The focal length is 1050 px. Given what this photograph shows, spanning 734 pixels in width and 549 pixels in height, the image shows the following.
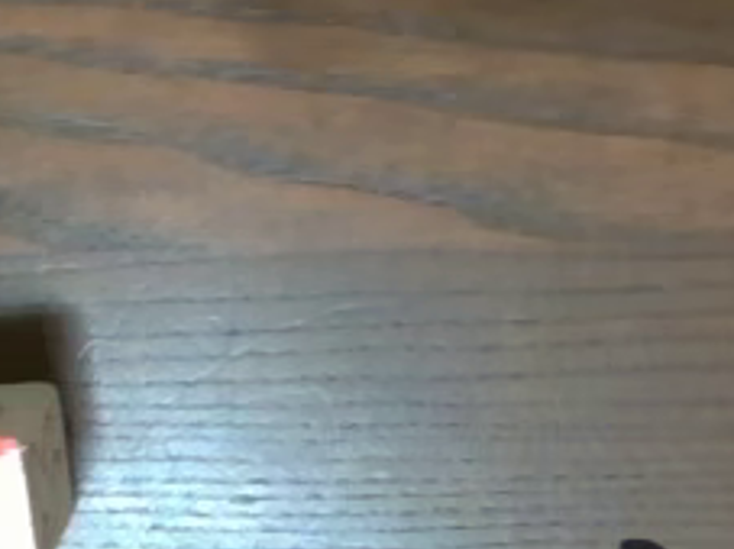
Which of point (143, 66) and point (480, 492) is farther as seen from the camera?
point (480, 492)

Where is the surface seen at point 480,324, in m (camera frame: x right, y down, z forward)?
(0.021, 0.010, 0.206)

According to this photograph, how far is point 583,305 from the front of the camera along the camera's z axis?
206mm

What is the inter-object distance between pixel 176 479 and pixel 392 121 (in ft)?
0.27

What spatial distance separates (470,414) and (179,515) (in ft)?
0.20

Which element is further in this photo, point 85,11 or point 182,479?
point 182,479

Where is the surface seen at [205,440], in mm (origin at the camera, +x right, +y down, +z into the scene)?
(-33, 33, 208)

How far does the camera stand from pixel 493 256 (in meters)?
0.20

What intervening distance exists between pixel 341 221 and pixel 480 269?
0.092 ft

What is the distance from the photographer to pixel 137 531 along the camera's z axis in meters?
0.21

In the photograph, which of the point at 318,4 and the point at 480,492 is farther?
the point at 480,492

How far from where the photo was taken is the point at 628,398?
0.21 metres

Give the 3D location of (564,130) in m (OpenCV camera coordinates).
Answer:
(0.036, -0.027, 0.199)

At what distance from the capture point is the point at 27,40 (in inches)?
7.45

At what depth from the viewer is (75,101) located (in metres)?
0.19

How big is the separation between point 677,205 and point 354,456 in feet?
0.26

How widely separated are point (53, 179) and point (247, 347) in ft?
0.16

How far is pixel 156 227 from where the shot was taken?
19.8cm

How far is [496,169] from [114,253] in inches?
2.91

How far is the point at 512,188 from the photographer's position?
201mm

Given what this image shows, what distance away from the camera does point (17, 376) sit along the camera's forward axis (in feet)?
0.67
